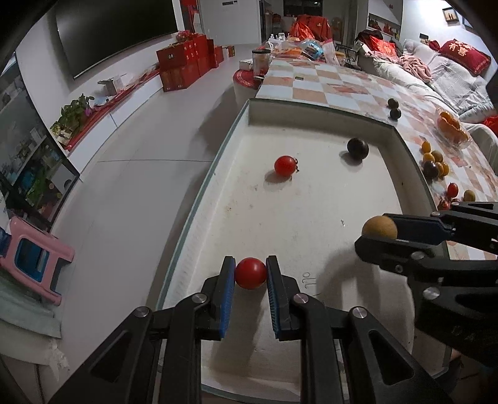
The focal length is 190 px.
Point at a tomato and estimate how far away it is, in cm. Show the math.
Pixel: (249, 271)
Opposite edges: (250, 257), (250, 289)
Span in pixels = 289 − 257 = 32 px
True span ≈ 2.0 cm
Distance from the camera = focal length × true span / span in pixels = 190 × 2.0 / 32 = 11.9 cm
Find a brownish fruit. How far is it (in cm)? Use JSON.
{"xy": [382, 226], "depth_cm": 10.4}
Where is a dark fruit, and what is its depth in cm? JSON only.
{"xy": [357, 146], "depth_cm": 18.3}
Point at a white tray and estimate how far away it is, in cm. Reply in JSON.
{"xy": [308, 219], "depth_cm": 15.6}
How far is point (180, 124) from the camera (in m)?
1.300
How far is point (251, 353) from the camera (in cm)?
10.2
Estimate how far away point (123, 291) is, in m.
0.674
